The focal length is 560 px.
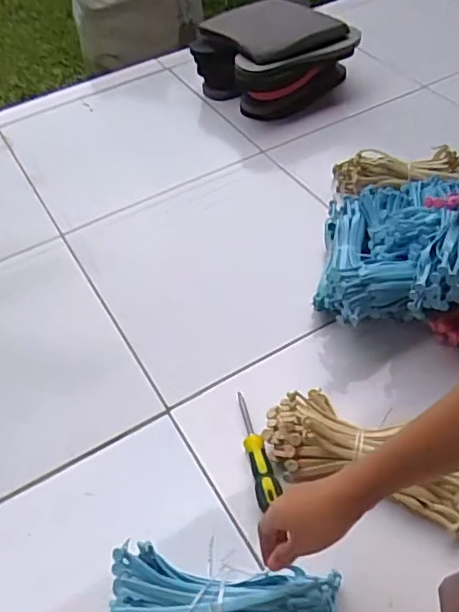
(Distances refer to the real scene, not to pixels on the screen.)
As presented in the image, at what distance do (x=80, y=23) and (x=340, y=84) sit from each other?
0.703 m

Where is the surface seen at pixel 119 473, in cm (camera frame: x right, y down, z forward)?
(-12.5, 19.2, 63.7)

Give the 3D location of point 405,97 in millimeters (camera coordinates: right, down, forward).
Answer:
(348, -410, 1113)

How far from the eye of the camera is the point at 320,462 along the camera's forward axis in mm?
602

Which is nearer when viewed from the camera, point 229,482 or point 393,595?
point 393,595

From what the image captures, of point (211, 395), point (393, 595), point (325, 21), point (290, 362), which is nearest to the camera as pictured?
point (393, 595)

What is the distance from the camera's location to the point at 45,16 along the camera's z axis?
203.4 cm

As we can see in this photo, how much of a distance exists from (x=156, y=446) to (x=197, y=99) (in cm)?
78.5

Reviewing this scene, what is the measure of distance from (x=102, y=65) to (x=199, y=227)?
32.47 inches

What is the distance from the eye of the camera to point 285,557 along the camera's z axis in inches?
18.05

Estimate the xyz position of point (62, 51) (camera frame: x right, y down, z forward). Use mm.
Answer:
(-558, -852, 1893)

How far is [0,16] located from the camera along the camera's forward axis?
202.8 centimetres

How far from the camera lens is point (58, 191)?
1163 millimetres

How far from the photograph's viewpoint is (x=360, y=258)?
763mm

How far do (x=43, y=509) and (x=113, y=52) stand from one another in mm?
1226

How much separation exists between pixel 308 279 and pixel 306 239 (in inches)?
3.34

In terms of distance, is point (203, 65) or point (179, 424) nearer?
point (179, 424)

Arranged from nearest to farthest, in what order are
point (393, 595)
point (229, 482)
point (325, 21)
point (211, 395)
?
point (393, 595)
point (229, 482)
point (211, 395)
point (325, 21)

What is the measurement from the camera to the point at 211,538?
592mm

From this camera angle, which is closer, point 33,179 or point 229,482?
point 229,482

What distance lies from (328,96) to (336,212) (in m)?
0.370

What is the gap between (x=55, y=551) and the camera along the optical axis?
0.611 meters

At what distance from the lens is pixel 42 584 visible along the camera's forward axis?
59.9cm
